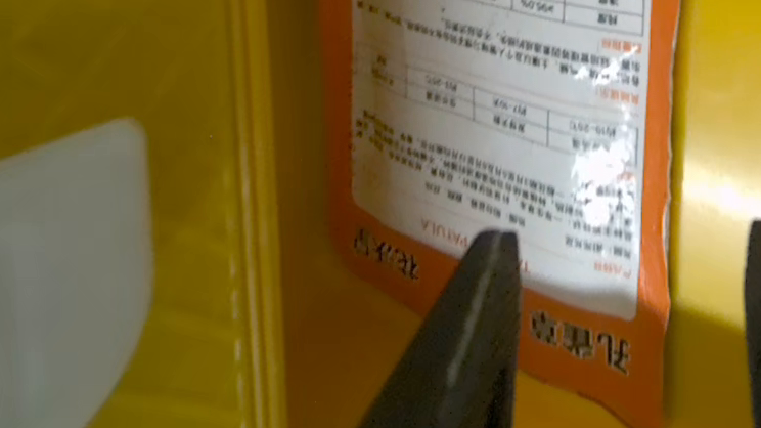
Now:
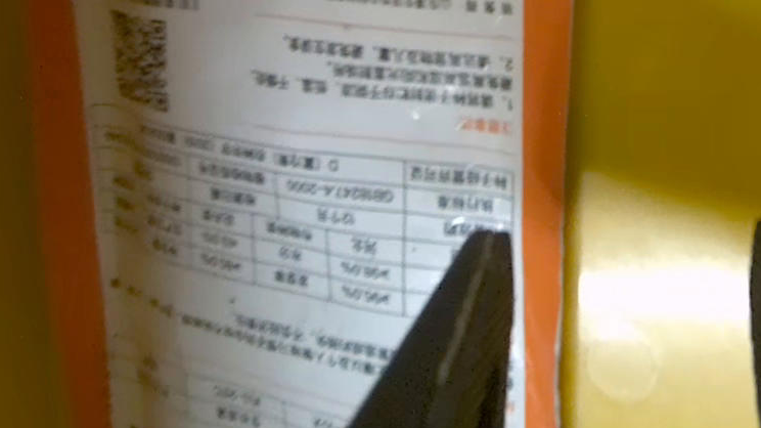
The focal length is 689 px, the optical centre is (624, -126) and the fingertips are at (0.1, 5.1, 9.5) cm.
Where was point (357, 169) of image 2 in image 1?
out of view
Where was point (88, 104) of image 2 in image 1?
out of view
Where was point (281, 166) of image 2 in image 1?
out of view
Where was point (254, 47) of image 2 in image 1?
out of view
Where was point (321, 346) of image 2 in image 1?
[503, 44]
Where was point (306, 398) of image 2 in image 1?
[489, 84]
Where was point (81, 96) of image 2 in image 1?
out of view
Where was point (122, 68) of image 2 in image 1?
out of view
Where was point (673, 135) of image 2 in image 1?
out of view
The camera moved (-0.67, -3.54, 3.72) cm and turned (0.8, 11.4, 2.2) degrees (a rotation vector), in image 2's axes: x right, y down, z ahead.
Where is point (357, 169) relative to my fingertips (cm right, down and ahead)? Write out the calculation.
Match in image 1: out of view, so can't triangulate
Depth ≈ 12.2 cm
Right of the camera ≈ -4.7 cm
Down from the camera ≈ 4.9 cm
Offset = (right, down, depth) − fingertips = (-4.7, 4.9, 12.2) − (0.1, 5.1, 9.5) = (-4.8, -0.2, 2.7) cm
Is that point where the fingertips would close? no
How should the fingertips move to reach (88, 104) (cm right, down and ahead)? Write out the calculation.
Match in image 1: out of view, so can't triangulate
Depth ≈ 13.3 cm
Right of the camera ≈ -10.4 cm
Down from the camera ≈ 4.2 cm
Offset = (right, down, depth) − fingertips = (-10.4, 4.2, 13.3) − (0.1, 5.1, 9.5) = (-10.5, -0.9, 3.8) cm
Is that point where the fingertips would close? no
